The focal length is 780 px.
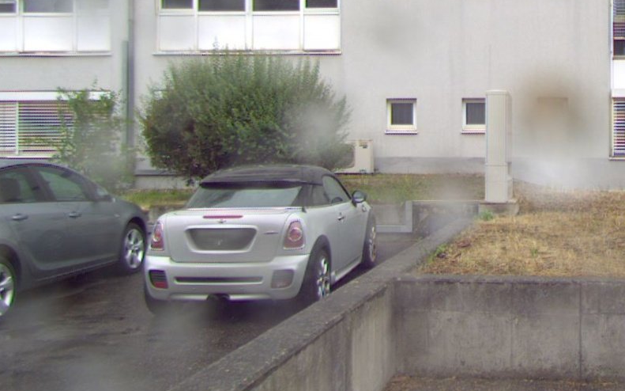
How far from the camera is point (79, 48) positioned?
18.6 meters

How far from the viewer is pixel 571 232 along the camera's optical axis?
7889 mm

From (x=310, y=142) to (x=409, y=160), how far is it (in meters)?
4.65

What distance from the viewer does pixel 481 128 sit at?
423 inches

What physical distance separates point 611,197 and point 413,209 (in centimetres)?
316

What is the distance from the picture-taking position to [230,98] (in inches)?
509

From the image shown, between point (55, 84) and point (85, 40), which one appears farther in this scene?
point (85, 40)

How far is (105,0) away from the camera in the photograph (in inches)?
723

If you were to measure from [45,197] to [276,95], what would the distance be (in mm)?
4702

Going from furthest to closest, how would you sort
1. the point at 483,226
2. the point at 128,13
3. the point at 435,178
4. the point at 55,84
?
the point at 128,13 → the point at 55,84 → the point at 435,178 → the point at 483,226

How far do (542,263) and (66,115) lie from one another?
1294 cm

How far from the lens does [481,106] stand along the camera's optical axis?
10726mm

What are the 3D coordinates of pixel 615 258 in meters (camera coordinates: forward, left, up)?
(5.88, -2.39, -0.49)

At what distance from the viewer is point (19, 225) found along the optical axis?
27.6ft

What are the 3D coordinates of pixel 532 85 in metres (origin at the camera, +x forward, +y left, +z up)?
(16.57, -4.85, 2.34)

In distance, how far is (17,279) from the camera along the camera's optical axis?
8473mm

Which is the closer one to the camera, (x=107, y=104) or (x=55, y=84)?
(x=55, y=84)

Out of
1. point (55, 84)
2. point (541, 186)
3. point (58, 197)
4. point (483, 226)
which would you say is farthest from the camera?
point (55, 84)

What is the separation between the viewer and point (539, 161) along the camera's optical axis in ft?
54.6

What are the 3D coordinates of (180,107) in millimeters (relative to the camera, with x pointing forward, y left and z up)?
(13233, 2055, 1396)

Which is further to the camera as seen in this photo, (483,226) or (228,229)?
(483,226)

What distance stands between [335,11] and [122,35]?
15.6 ft

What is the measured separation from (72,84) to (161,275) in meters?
12.3
